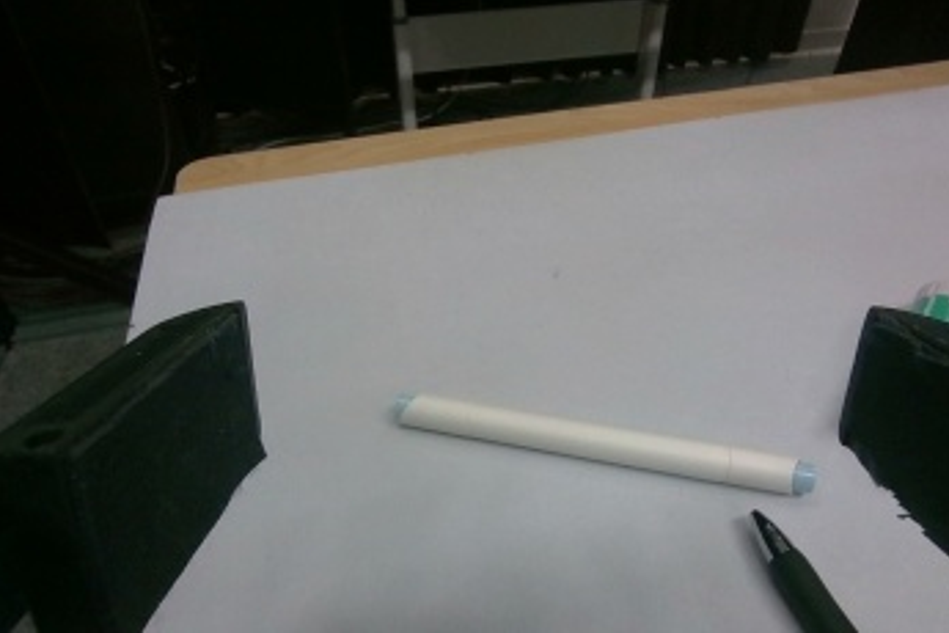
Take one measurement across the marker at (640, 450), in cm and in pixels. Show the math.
Physical size: about 14.8 cm
Edges: (394, 407), (814, 481)
Size in pixels = sqrt((814 - 394)^2 + (481 - 407)^2) = 426 px
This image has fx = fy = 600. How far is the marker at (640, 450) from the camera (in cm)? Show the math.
Depth = focal length * physical size / size in pixels = 600 * 14.8 / 426 = 20.8 cm
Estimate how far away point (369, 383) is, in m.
0.246
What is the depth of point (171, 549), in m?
0.068
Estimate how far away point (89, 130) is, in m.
1.217
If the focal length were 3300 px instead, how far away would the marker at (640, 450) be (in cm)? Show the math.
Depth = focal length * physical size / size in pixels = 3300 * 14.8 / 426 = 114.6 cm
